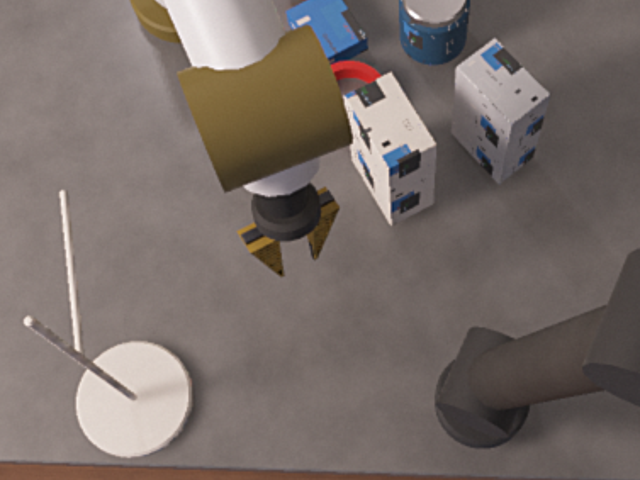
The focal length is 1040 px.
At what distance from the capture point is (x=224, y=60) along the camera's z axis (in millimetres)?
839

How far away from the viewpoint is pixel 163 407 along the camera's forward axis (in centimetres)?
117.4

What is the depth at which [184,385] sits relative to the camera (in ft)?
3.874

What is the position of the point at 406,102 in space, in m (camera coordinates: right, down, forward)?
(0.092, -0.145, 1.098)

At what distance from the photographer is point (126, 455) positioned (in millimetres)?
1162

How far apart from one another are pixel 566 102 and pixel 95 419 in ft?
2.204

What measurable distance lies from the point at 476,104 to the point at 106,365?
509mm

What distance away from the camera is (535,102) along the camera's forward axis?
1092 mm

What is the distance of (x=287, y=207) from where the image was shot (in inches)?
38.01

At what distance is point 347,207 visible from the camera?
1.250 meters

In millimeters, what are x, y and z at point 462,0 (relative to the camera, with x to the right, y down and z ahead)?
(167, -280, 1212)

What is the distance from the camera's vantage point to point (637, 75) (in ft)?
4.187

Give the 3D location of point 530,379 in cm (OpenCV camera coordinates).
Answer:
(17.4, 11.5, 85.5)

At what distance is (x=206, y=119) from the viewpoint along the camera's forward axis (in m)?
0.824

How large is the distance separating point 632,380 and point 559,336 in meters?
0.133
